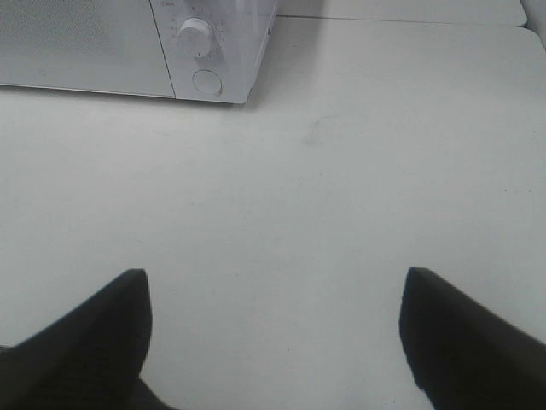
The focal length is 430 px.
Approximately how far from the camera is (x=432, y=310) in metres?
0.100

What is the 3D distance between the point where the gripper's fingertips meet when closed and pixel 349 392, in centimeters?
24.7

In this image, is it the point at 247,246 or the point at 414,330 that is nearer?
the point at 414,330

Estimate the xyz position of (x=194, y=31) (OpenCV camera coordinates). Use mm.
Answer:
(-81, -163, 443)

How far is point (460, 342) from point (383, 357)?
27.7cm

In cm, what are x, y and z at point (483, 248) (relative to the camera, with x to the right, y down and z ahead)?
(19.5, 5.6, 40.0)

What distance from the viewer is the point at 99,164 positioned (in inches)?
19.41

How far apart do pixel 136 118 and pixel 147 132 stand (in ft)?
0.108

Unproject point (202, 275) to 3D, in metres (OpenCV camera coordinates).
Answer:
(-0.066, 0.080, 0.395)

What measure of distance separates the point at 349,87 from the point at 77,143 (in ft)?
1.146

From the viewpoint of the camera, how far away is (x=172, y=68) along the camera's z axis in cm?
50.5

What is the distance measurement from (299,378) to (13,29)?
0.490 metres

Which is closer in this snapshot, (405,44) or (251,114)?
(251,114)

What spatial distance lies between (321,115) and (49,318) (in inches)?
14.22

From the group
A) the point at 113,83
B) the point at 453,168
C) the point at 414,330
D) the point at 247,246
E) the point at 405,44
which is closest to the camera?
the point at 414,330

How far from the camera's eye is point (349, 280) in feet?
1.262

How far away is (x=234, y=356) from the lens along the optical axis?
1.138 feet

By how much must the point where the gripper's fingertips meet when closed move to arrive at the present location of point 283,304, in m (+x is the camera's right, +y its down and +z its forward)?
(0.009, 0.070, 0.253)

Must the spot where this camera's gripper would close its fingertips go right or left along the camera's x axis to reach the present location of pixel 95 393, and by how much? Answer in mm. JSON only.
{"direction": "left", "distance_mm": 36}

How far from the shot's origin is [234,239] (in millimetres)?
418

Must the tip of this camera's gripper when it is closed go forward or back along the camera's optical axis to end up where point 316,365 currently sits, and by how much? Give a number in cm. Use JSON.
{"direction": "forward", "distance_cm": 21.9}

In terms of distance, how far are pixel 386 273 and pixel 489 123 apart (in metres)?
0.249

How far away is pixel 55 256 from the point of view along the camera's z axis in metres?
0.416

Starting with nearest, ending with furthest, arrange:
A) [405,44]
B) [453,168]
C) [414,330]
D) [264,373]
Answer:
[414,330], [264,373], [453,168], [405,44]

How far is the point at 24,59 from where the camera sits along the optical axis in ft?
1.740

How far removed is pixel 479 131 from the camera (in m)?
0.501

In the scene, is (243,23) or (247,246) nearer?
(247,246)
